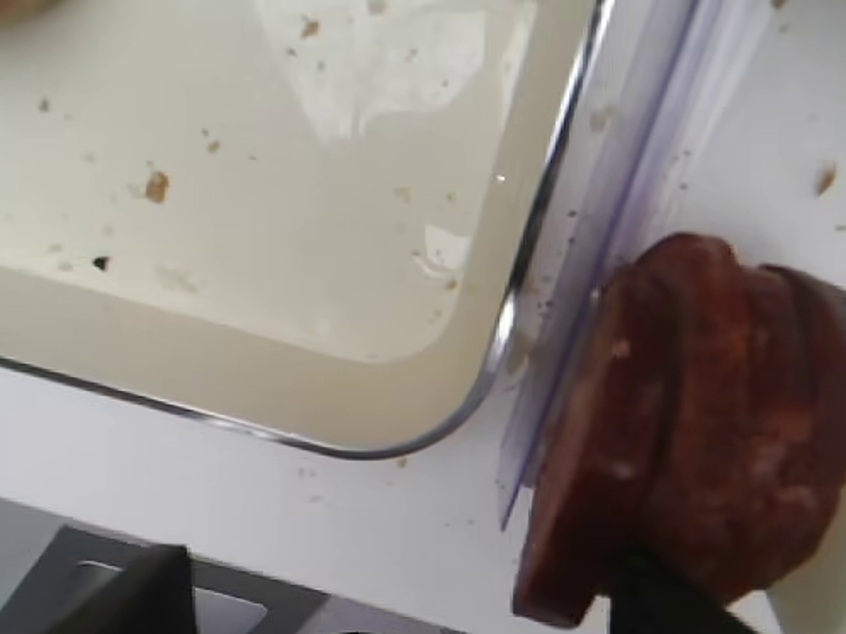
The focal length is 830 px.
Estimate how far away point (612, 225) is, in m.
0.168
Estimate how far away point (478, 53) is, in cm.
15.6
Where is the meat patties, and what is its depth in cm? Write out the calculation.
Position in the image: (705, 427)
Opposite edges: (562, 404), (834, 511)
Apparent size = sqrt((834 - 562)**2 + (511 - 404)**2) = 292 px
Physical size ~ 4.3 cm
Distance from the camera = focal length * physical size / apparent size = 830 * 4.3 / 292 = 12.2 cm
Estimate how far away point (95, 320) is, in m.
0.185
